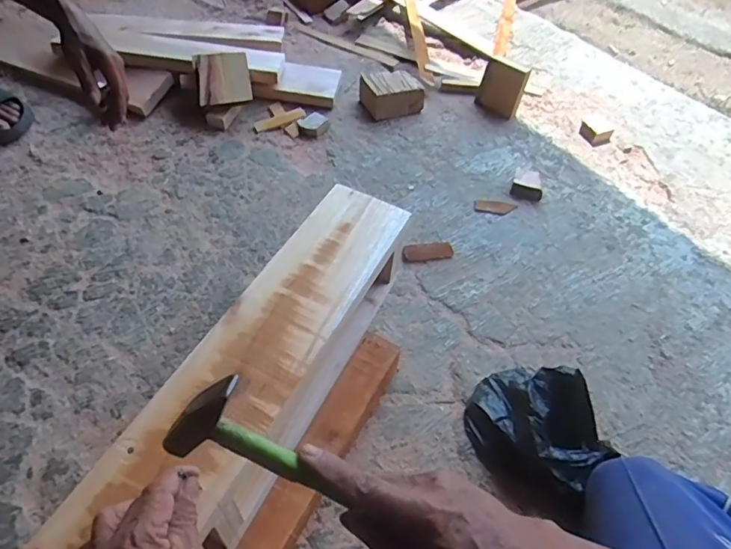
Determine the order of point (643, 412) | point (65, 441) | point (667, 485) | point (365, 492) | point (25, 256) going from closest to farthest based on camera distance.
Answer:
point (365, 492) → point (667, 485) → point (65, 441) → point (643, 412) → point (25, 256)

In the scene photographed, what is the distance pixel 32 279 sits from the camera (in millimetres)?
814

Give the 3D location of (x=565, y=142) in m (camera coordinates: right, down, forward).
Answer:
(0.435, -0.287, 1.127)

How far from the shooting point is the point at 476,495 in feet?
1.114

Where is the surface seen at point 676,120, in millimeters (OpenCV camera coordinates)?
(724, -357, 1204)

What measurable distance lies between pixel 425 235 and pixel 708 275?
0.504 meters

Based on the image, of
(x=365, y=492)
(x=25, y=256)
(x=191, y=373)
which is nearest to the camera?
(x=365, y=492)

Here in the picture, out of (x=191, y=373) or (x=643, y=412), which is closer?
(x=191, y=373)

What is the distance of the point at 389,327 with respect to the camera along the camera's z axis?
31.86 inches

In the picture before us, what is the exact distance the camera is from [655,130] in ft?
3.846

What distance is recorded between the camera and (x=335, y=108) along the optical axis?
1143 mm

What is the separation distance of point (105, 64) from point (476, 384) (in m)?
0.684

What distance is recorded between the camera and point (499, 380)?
73.6cm

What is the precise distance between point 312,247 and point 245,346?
0.496ft

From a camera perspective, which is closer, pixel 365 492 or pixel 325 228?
pixel 365 492

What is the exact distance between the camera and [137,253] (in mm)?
860

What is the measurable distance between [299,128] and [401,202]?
296 mm

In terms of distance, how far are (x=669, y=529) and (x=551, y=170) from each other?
0.726 metres

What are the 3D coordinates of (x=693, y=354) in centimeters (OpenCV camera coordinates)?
(51.6, 12.7, 81.5)

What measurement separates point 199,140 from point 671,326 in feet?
3.081

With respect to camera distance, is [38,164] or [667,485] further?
[38,164]

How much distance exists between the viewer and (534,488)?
643mm

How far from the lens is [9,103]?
1.021 meters
